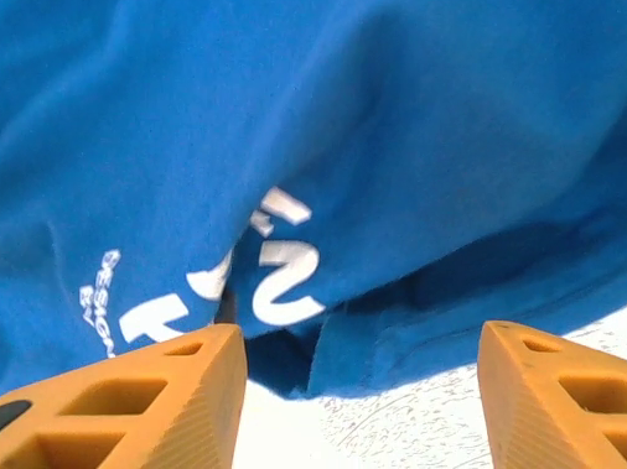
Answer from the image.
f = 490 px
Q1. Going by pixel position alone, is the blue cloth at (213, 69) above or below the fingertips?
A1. above

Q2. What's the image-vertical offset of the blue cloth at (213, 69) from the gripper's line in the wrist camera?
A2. 3.1 cm up

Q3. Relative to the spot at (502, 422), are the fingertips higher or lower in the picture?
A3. higher

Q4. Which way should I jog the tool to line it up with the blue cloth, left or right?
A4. left

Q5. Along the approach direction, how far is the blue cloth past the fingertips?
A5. approximately 8.9 cm

